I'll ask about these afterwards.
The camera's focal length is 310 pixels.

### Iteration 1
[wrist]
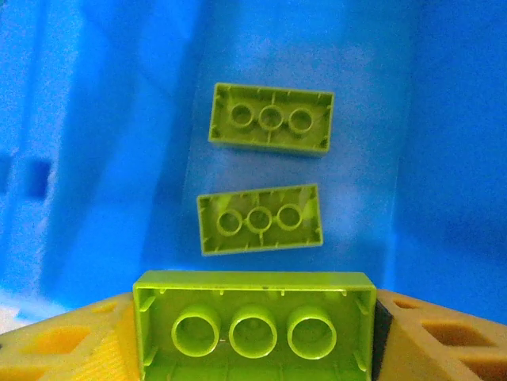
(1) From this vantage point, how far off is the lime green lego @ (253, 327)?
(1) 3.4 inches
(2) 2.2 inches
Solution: (1)
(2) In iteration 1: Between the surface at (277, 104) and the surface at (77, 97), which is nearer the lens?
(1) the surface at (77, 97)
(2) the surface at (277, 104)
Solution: (1)
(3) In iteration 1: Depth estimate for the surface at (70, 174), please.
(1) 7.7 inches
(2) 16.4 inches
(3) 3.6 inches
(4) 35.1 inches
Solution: (3)

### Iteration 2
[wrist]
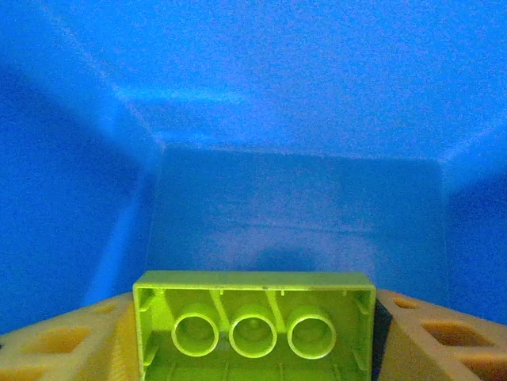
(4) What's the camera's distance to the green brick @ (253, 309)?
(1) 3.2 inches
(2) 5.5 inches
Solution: (1)
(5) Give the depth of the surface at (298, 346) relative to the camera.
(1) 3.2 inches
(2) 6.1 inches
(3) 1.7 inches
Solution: (1)

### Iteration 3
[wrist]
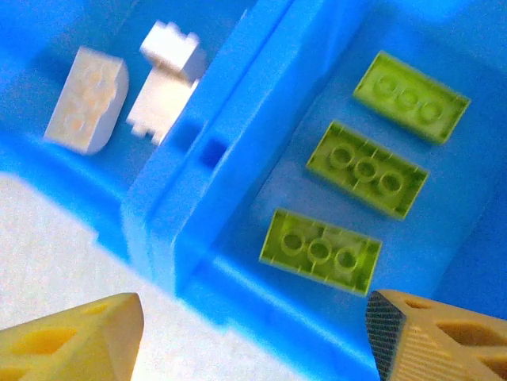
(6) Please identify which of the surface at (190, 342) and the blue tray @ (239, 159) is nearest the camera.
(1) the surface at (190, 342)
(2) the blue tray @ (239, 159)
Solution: (2)
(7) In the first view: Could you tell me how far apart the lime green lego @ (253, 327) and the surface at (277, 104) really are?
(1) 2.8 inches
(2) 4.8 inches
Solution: (2)
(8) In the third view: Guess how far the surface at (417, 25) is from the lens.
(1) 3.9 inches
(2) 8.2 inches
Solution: (2)
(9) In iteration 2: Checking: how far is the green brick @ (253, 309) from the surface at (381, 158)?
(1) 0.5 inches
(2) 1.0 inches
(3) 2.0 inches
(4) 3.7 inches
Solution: (4)
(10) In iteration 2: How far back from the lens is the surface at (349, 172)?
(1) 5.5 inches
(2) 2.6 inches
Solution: (1)
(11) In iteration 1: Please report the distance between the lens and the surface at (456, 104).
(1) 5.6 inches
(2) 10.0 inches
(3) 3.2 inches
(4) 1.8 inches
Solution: (1)
